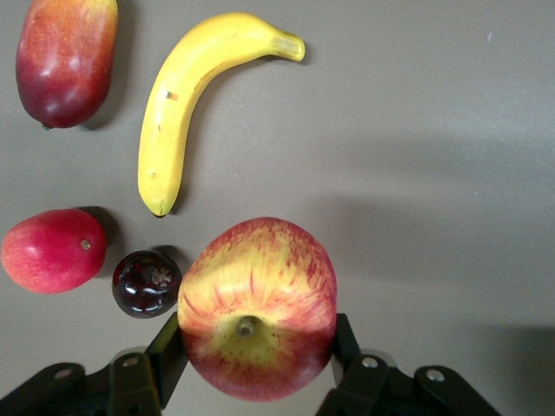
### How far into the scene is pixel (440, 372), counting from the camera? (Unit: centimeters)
10.4cm.

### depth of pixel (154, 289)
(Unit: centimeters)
28.8cm.

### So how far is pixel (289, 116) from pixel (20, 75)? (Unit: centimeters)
21.2cm.

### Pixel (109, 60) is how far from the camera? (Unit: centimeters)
27.8cm.

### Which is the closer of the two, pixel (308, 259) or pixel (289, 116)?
Pixel (308, 259).

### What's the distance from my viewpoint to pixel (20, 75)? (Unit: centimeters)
25.7cm.

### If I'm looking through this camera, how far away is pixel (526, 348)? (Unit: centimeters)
30.9cm.

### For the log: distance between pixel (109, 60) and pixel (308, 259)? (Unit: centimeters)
25.6cm.

